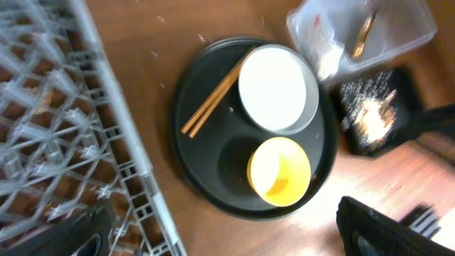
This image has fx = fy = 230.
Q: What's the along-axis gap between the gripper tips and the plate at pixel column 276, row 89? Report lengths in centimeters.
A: Around 41.2 cm.
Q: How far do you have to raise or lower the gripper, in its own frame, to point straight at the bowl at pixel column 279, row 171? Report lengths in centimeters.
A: Down 20.8 cm.
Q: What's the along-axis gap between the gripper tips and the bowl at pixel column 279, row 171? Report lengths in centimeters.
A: Around 30.9 cm.
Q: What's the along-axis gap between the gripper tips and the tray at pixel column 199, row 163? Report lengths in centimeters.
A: Around 27.5 cm.
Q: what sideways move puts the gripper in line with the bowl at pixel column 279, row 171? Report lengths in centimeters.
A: Right 10.4 cm.
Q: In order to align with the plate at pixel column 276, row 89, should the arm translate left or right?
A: Right.
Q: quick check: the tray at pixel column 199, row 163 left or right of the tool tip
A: Left.
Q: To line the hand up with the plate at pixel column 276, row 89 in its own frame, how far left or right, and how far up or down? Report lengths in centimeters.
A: Right 10.4 cm, then down 7.1 cm.
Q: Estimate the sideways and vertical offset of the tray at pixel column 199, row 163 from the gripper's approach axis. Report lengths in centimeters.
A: Left 5.2 cm, then down 16.8 cm.
